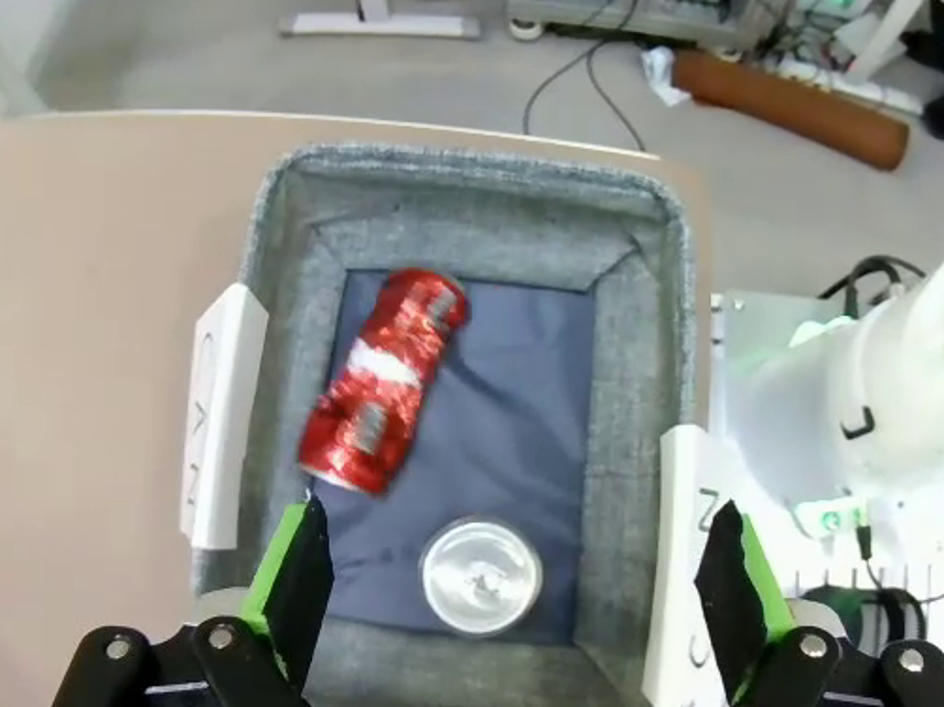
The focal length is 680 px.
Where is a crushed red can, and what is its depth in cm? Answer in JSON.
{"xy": [380, 378], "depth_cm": 37.9}
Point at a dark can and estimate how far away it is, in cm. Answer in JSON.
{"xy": [482, 578], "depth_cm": 27.8}
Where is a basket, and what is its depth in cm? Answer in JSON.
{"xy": [634, 371], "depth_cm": 38.9}
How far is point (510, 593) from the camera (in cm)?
27.6
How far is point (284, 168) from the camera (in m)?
0.340
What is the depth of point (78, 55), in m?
1.509
